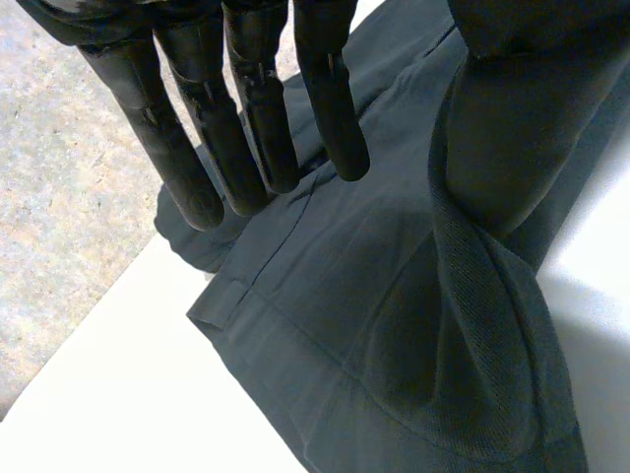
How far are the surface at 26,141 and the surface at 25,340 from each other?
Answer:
310 millimeters
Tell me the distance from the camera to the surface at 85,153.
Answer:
604 millimeters
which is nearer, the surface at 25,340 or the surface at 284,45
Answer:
the surface at 25,340
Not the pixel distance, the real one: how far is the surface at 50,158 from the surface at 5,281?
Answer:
200 millimeters
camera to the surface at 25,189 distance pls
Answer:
575 millimeters
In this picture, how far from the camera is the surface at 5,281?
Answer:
582 millimeters
